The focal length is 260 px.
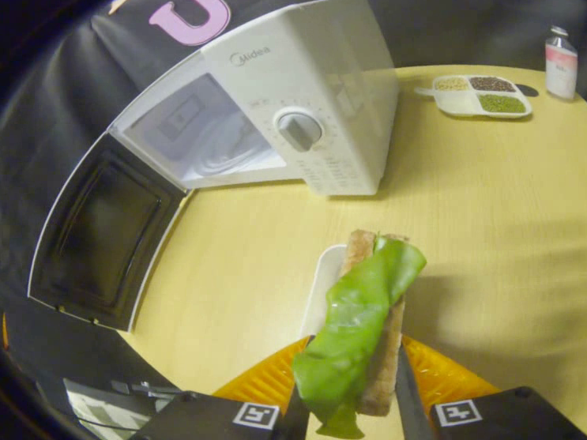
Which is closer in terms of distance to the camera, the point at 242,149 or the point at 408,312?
the point at 408,312

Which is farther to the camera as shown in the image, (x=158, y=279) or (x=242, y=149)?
(x=158, y=279)

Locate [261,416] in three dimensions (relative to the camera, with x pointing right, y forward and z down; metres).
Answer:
(-0.015, 0.056, 0.069)

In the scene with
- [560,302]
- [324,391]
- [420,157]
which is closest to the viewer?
[324,391]

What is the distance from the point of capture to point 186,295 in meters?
0.39

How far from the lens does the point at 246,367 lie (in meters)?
0.27

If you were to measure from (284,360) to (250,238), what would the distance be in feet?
0.90

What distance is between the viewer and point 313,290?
0.23m

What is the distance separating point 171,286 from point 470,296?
1.555 feet

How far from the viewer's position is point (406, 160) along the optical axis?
29.7 cm

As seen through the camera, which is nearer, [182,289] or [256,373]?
[256,373]

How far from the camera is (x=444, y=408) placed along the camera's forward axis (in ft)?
0.15

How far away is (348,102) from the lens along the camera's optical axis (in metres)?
0.20

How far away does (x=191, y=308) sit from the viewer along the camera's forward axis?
37.0 cm

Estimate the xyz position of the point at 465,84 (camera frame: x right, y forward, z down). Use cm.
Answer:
(27.6, 30.4, -28.3)

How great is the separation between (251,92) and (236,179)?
0.789ft

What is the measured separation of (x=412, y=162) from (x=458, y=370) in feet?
0.93

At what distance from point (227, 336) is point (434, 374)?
29.3cm

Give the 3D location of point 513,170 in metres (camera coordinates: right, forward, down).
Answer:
(0.251, 0.208, -0.076)

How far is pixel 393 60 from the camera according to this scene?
0.43m

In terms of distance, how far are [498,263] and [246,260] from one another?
317mm

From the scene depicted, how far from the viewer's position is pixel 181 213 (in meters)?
0.53

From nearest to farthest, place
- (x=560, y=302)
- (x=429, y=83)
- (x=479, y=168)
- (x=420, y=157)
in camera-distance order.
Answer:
(x=560, y=302) → (x=479, y=168) → (x=420, y=157) → (x=429, y=83)
